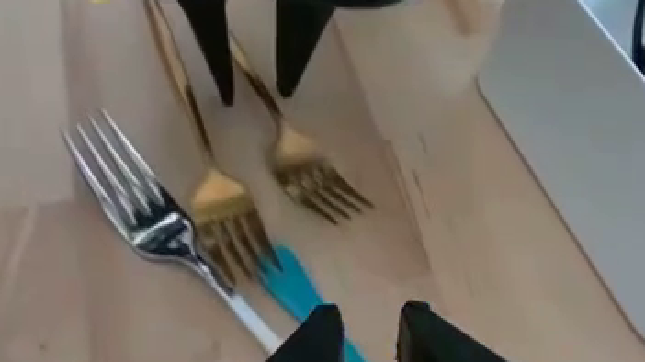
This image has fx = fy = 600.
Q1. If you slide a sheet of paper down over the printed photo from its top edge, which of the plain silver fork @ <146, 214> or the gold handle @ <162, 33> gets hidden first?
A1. the gold handle

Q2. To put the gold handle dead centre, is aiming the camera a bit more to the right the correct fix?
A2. no

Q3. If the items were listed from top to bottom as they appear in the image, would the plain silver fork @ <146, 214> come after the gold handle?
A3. yes

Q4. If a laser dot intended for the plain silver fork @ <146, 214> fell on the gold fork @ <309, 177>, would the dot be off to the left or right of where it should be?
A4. right

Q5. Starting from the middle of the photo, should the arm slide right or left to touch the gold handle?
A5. left

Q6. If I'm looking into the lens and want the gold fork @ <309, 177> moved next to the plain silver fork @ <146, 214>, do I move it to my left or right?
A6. right

